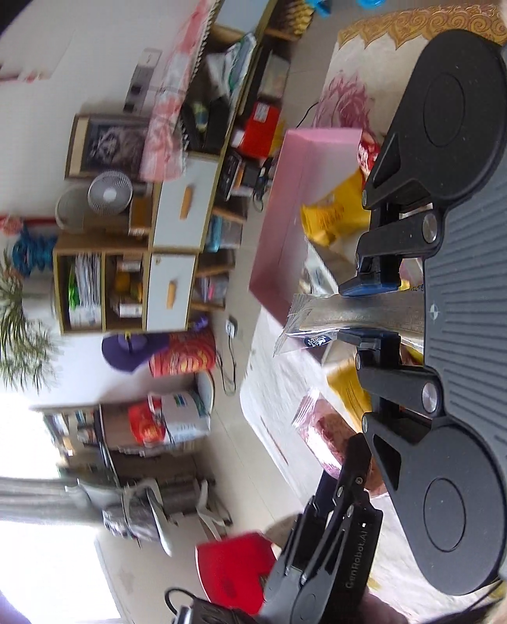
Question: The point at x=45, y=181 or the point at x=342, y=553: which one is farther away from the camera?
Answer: The point at x=45, y=181.

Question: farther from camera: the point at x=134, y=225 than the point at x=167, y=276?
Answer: No.

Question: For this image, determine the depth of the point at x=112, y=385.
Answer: 1.605 meters.

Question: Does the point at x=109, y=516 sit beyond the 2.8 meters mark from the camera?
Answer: No.

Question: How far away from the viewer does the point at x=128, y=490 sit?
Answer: 1.511 meters.

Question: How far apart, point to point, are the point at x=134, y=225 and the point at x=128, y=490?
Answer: 1.714 meters.

